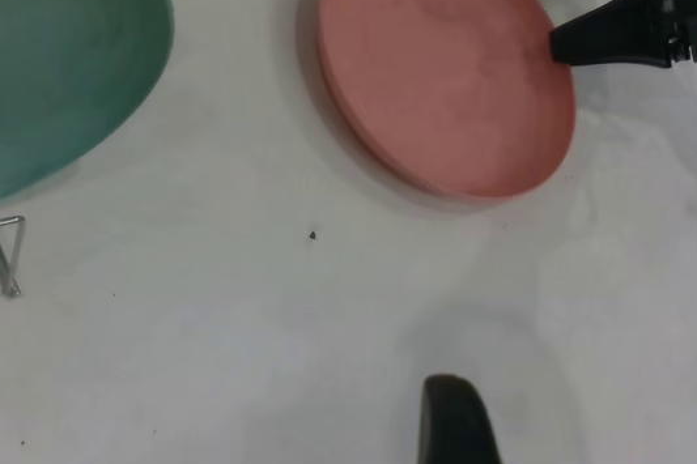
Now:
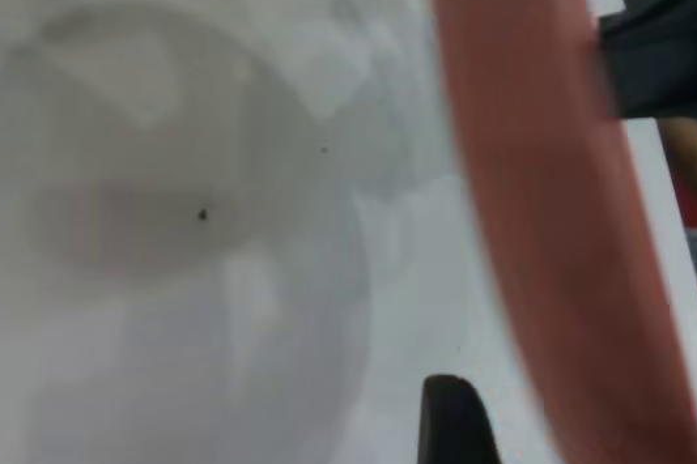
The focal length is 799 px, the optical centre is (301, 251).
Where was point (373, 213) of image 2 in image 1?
[459, 228]
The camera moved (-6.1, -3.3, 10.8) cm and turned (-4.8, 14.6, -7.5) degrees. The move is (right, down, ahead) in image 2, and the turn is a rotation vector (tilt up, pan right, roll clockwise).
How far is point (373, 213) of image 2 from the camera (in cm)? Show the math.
Same point in image 1: (459, 228)
Lens distortion: small
Without the rotation = (459, 228) rotated by (4.8, -14.6, 7.5) degrees = (260, 169)
Parallax in x = 260 - 373 = -113 px
Pixels from centre = 260 - 301 = -41 px
Depth = (focal length × move right - pixels from centre × move ahead) / parallax = (799 × (-6.1) - (-41) × 10.8) / (-113) = (-4873.9 - (-442.8)) / (-113) = -4431.1 / (-113) = 39.2 cm
